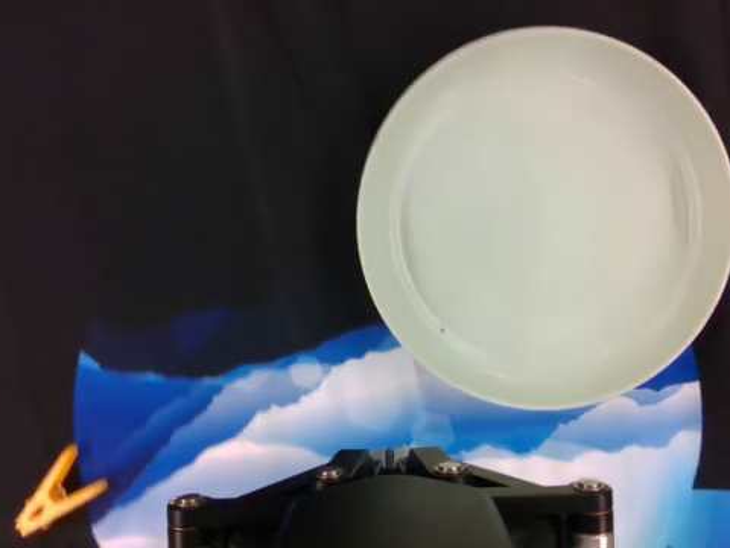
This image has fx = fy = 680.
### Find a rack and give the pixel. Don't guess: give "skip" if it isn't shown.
skip

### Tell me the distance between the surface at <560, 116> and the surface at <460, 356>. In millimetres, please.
I get 144 mm.

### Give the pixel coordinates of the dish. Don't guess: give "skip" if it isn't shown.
<548, 215>

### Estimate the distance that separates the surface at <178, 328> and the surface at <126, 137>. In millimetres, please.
I get 112 mm.

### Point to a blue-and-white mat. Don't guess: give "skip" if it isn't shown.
<282, 411>

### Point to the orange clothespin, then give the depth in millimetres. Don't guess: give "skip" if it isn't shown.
<55, 493>, 407 mm

